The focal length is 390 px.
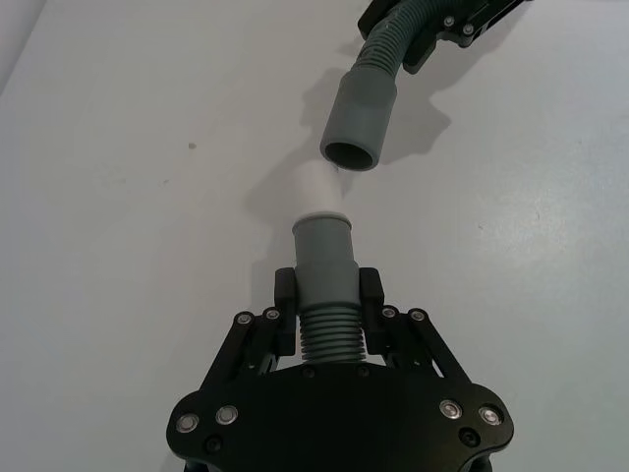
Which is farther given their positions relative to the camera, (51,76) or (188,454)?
(51,76)

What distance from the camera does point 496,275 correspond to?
200 mm

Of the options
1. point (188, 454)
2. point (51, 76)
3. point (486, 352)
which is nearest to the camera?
point (188, 454)

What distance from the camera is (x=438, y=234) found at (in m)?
0.213

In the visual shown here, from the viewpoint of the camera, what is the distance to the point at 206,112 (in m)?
0.262

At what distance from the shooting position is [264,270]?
0.729ft

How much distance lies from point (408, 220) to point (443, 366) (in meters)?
0.115

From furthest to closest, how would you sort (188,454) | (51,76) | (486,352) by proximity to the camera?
(51,76) → (486,352) → (188,454)

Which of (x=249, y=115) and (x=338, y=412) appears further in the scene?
(x=249, y=115)

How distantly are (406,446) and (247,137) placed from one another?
0.215 meters

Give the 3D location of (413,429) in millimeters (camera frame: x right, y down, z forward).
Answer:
(22, 42, 84)

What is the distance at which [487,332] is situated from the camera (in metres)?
0.193

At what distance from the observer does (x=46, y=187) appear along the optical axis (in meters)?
0.256

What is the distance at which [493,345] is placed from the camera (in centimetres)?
19.1

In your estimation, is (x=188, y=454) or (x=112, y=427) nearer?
(x=188, y=454)

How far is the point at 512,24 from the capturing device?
9.55 inches

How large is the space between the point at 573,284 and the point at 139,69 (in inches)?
12.01

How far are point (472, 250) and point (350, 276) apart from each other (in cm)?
9.5

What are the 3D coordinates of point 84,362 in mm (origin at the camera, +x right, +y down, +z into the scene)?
(-128, 70, 214)

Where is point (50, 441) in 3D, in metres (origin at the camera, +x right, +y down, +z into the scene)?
(-0.139, 0.108, 0.203)

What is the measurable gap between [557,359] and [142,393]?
21.0 centimetres

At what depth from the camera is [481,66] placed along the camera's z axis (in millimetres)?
236

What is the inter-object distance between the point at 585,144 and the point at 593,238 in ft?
0.181
